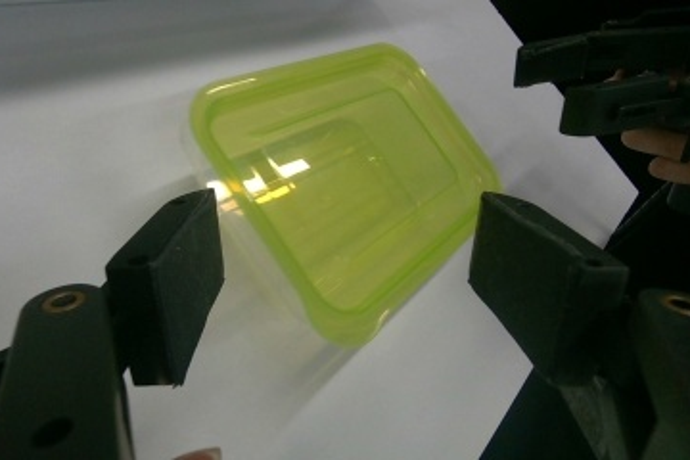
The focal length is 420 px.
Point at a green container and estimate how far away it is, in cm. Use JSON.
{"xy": [355, 171], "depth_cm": 24.7}
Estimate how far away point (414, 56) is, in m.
0.338
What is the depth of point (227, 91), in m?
0.167
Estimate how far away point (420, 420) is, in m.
0.202
